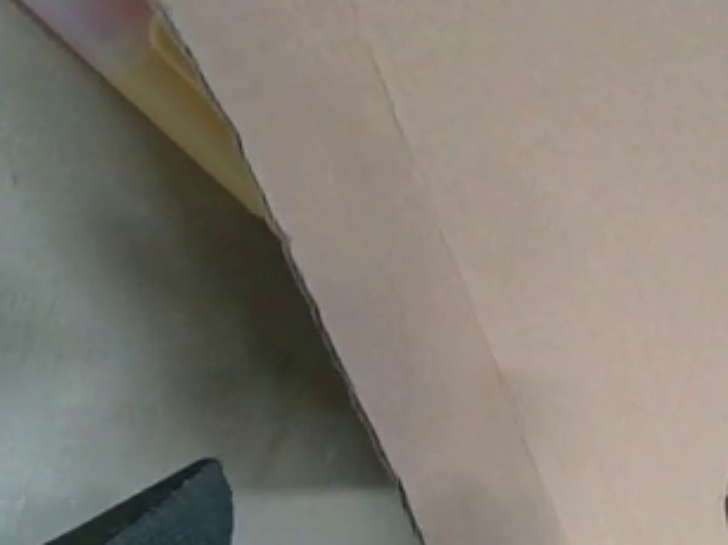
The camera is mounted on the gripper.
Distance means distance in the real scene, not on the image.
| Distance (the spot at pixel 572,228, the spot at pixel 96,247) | 3.5 in |
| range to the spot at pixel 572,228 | 8.0 in |
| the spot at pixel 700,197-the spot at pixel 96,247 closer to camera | the spot at pixel 96,247 |
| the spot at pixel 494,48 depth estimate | 7.6 in |
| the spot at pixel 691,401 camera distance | 8.8 in |
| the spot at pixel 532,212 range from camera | 7.7 in |
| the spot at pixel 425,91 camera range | 7.2 in |
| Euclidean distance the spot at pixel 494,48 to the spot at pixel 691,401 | 3.6 in |
